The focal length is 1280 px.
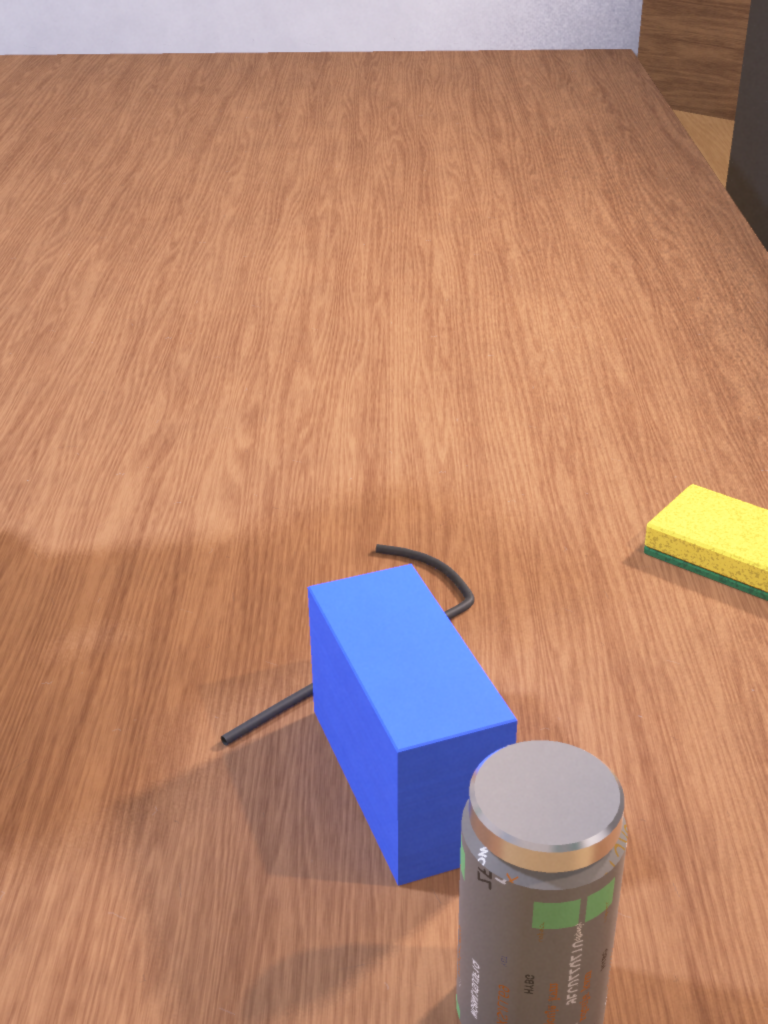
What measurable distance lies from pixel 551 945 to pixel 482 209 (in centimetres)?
113.2

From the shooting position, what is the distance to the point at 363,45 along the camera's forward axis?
2188mm

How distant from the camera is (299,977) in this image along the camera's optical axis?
60.7 cm

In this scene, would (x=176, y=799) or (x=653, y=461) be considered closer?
(x=176, y=799)

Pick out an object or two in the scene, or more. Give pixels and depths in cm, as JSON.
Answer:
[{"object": "block", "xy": [403, 712], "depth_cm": 62.5}]

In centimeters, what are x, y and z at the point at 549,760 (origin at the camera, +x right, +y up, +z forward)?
(6.8, -10.3, 52.8)

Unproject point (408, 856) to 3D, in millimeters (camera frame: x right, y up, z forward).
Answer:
(12, -174, 643)

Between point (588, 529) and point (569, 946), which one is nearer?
point (569, 946)

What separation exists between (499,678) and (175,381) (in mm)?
486

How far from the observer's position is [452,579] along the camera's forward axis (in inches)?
34.33

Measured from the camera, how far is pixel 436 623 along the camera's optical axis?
68.4cm

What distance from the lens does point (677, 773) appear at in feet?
2.358

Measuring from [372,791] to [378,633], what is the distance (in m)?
0.082

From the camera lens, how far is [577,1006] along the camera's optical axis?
1.773 feet

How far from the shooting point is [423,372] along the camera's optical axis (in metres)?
1.149

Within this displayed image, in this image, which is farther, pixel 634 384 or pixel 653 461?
pixel 634 384

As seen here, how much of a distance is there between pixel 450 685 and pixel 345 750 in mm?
95

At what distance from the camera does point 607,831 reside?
0.496 metres
